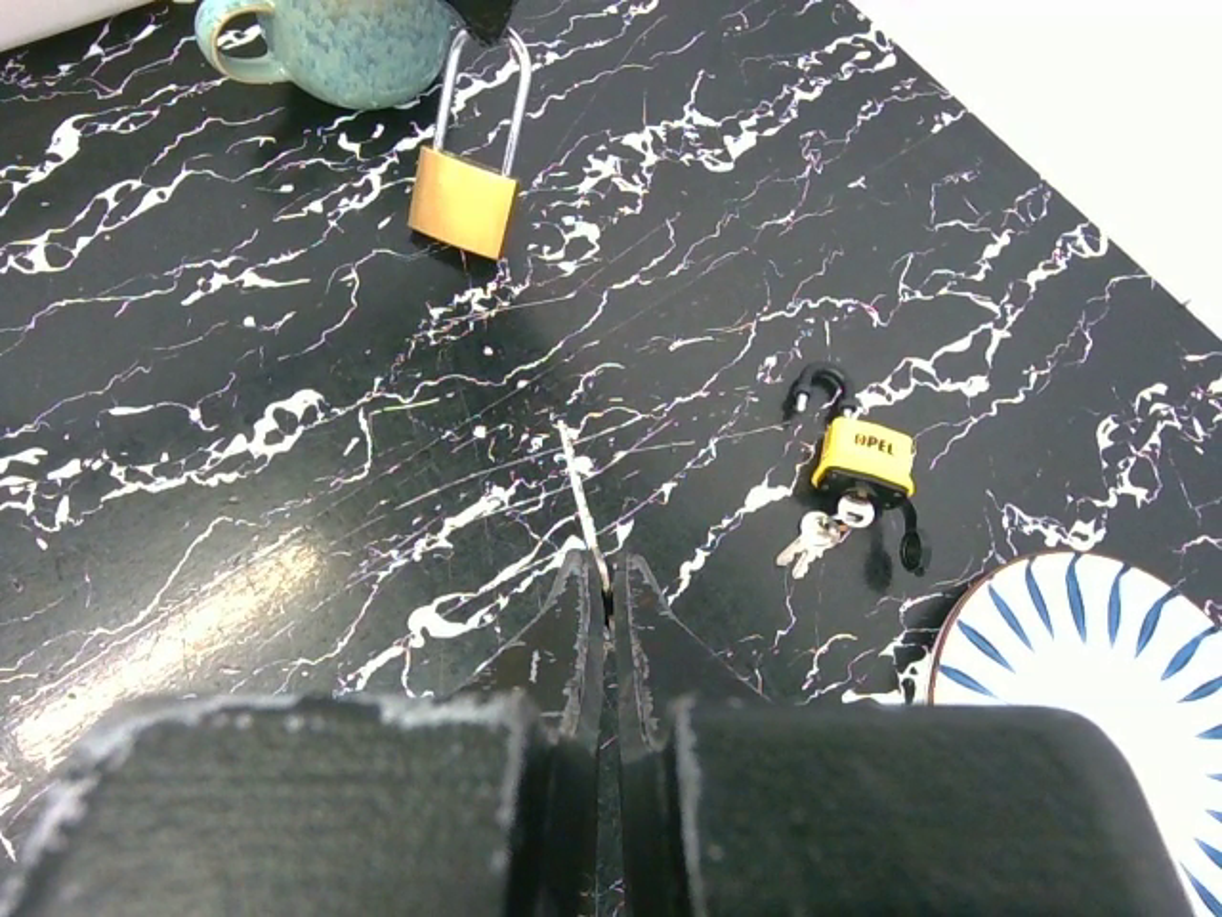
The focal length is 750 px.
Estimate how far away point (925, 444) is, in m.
0.436
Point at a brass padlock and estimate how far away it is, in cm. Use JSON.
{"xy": [464, 199], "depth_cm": 40.8}
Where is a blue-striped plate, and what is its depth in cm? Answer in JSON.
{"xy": [1083, 635], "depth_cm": 39.7}
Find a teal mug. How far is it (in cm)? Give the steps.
Pixel: (354, 52)
Edge pixels: (205, 54), (445, 54)
Apparent size = 445 - 205 = 240 px
Real size ≈ 12.9 cm
Depth = focal length · real size / apparent size = 750 · 12.9 / 240 = 40.3 cm
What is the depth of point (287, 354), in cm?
39.1
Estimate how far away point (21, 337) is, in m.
0.371
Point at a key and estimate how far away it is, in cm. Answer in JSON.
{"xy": [821, 533], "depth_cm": 40.1}
